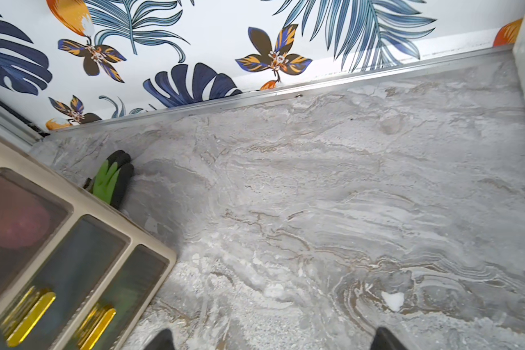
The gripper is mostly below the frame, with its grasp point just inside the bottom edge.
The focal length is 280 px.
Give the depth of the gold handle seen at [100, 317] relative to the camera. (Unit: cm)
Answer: 30.8 cm
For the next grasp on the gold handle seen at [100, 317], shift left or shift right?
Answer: left
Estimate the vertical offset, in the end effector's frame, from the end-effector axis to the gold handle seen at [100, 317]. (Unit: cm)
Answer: 17.0 cm down
